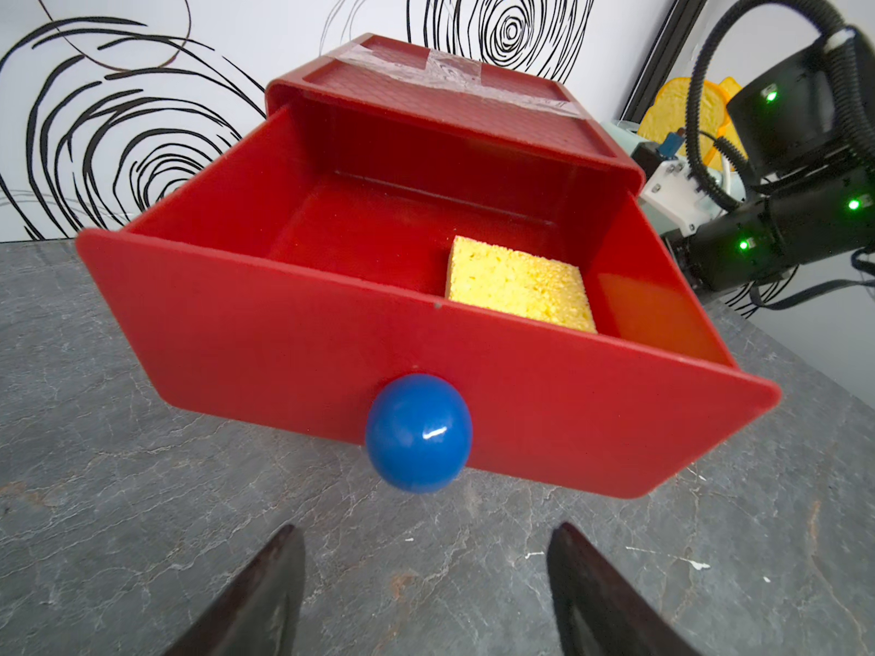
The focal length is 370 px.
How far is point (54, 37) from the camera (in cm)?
34.7
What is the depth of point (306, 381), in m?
0.12
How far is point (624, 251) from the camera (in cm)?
17.8
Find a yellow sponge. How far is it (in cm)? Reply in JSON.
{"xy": [499, 279], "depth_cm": 19.0}
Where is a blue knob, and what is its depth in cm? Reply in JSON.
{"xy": [419, 425], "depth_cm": 9.3}
